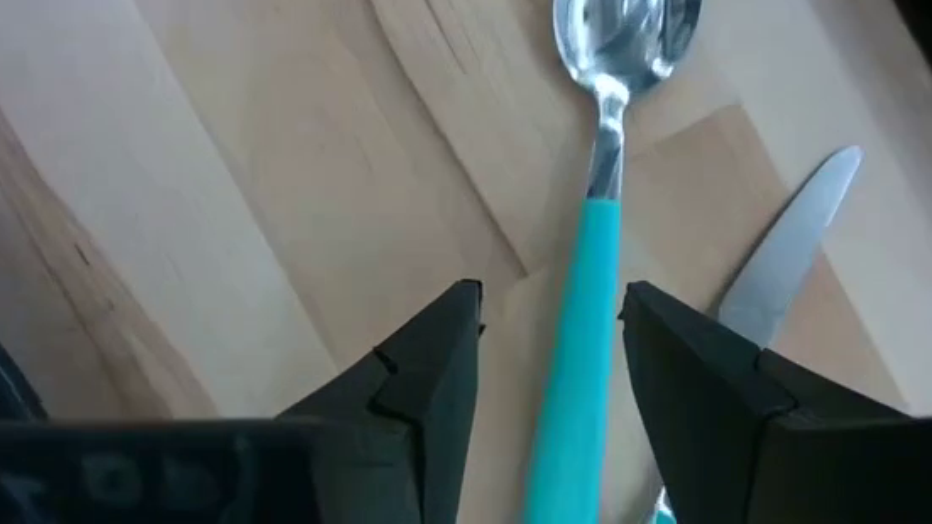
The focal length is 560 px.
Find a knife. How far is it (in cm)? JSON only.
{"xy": [785, 261], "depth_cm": 15.7}
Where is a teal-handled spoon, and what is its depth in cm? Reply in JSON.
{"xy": [624, 17], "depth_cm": 14.5}
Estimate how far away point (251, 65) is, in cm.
15.0
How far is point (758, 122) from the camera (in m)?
0.158
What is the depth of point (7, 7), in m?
0.147
